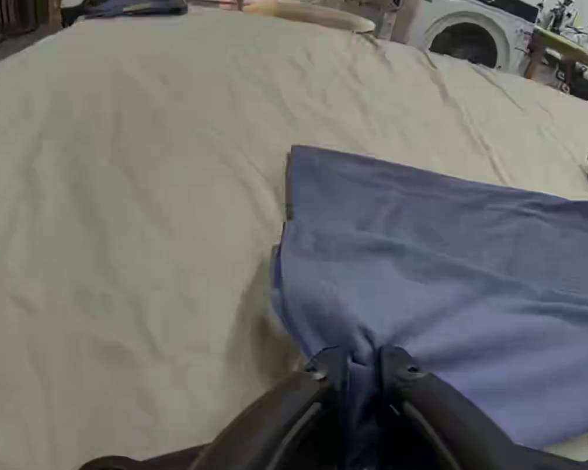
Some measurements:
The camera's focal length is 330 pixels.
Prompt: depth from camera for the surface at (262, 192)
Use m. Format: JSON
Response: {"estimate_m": 0.30}

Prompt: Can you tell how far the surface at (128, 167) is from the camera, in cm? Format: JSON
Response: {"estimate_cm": 30}

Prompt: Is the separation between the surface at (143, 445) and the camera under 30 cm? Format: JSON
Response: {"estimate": true}

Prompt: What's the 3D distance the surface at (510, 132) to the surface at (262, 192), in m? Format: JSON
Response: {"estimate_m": 0.46}

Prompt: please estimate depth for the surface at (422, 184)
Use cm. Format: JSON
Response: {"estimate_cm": 30}

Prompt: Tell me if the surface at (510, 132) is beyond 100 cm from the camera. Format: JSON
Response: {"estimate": false}

